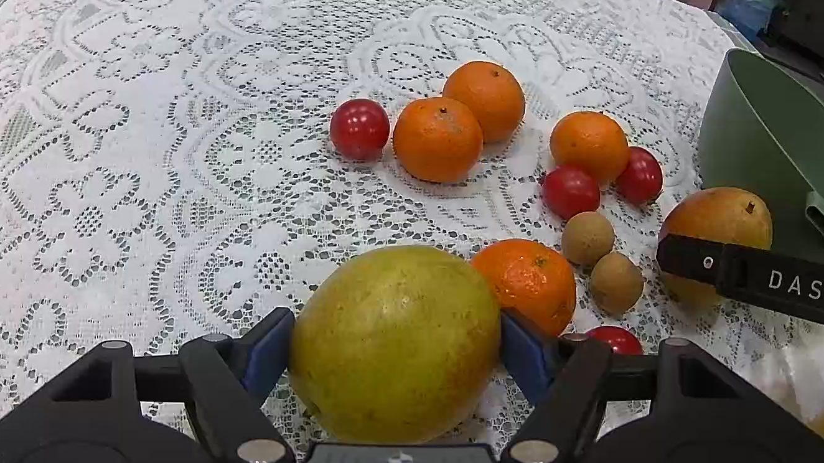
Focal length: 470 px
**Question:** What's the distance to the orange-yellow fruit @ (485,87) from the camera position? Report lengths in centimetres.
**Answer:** 24.0 centimetres or so.

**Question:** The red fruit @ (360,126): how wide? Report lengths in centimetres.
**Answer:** 2.9 centimetres or so.

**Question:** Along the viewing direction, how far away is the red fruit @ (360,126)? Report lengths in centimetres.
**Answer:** Roughly 22.3 centimetres from the viewpoint.

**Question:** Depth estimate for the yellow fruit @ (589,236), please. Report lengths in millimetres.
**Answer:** Close to 208 millimetres.

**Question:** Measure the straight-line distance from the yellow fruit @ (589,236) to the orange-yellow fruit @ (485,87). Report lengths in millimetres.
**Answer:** approx 95 millimetres

